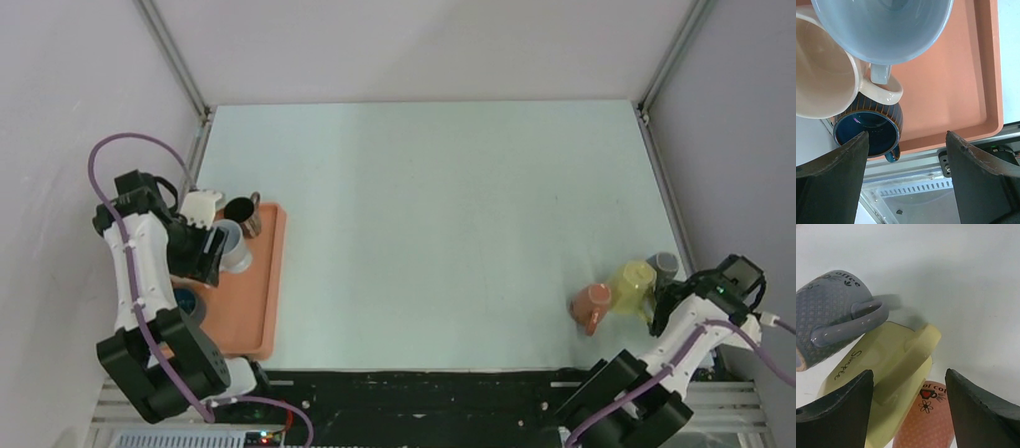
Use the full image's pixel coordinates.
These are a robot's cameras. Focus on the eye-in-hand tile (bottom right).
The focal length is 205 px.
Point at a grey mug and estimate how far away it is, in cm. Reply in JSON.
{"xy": [815, 313], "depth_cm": 15.0}
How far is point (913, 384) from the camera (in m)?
0.172
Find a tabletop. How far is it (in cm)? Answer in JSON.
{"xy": [976, 287], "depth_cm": 15.9}
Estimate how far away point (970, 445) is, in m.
0.090
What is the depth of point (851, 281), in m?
0.185
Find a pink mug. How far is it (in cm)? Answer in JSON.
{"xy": [921, 432], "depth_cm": 19.6}
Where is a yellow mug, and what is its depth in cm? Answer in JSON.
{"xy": [893, 380], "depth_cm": 14.5}
